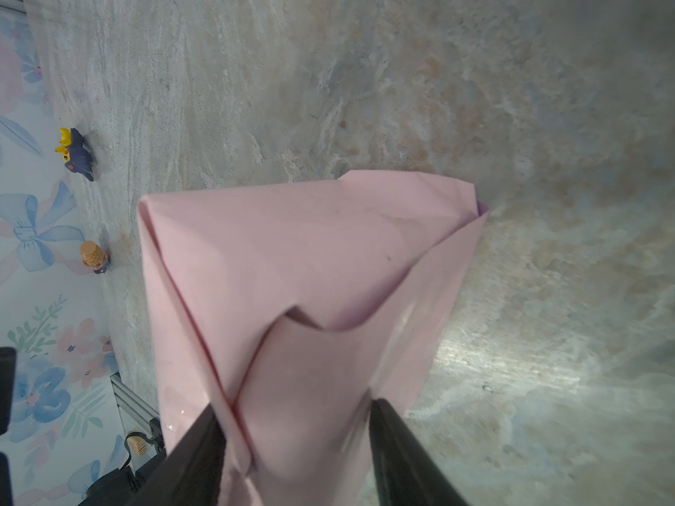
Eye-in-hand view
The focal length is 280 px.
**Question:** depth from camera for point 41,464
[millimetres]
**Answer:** 497 mm

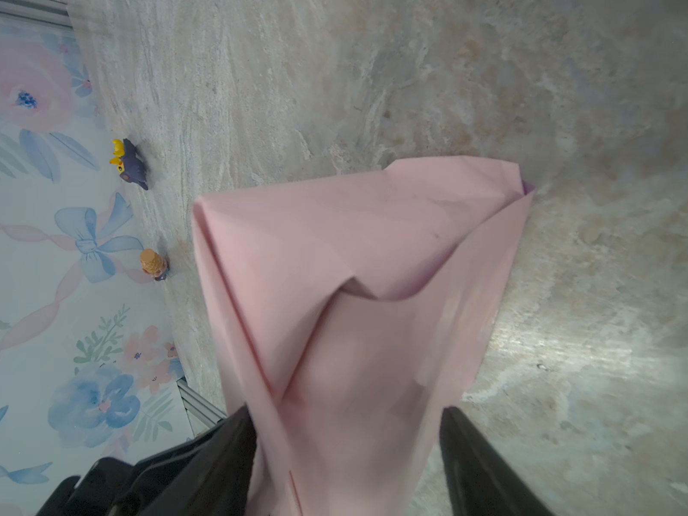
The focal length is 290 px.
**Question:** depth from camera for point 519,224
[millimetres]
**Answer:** 154 mm

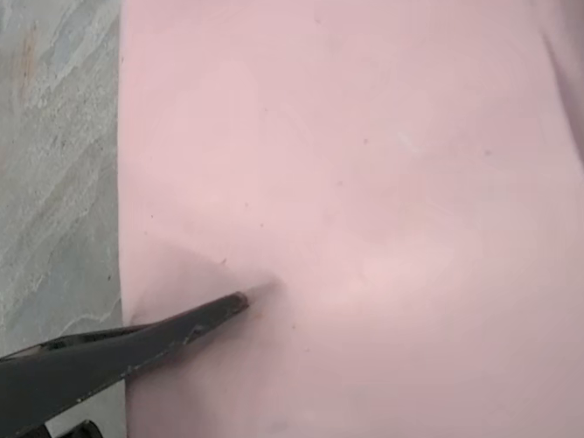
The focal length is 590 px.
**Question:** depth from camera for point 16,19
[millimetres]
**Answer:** 473 mm

